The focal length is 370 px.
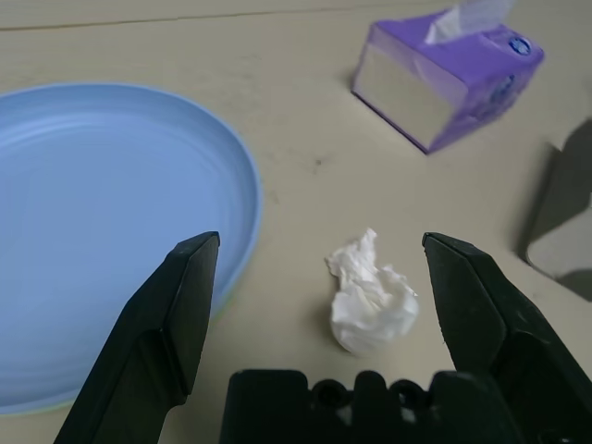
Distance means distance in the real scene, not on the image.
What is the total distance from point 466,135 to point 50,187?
1.016ft

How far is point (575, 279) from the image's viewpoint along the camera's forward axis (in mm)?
224

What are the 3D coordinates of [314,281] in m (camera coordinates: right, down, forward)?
(0.010, 0.033, 0.205)

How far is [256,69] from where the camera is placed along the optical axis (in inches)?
12.66

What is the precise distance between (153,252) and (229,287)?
50 mm

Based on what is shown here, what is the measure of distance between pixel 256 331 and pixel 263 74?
0.231 m

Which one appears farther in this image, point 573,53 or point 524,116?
point 573,53

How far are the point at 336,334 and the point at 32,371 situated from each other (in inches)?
4.92

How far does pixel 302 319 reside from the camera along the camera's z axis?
191 mm

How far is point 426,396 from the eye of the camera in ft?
0.197

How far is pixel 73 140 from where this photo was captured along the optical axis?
0.732ft

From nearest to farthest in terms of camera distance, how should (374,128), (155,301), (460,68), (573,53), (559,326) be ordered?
1. (155,301)
2. (559,326)
3. (460,68)
4. (374,128)
5. (573,53)

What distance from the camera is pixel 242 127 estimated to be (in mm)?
274

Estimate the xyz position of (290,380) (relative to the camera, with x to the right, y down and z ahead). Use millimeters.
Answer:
(-1, 27, 63)

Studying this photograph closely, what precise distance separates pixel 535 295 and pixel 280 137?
20.0cm

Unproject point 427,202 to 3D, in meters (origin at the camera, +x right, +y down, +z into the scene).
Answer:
(0.092, -0.015, 0.257)

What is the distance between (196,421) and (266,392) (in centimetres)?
11.8

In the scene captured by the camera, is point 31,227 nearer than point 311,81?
Yes

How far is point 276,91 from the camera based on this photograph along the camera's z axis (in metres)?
0.308

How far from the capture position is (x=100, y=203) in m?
0.203

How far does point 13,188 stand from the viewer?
0.199 metres

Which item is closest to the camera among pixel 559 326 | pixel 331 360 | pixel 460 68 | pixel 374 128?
pixel 331 360

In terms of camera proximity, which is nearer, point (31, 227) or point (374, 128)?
point (31, 227)
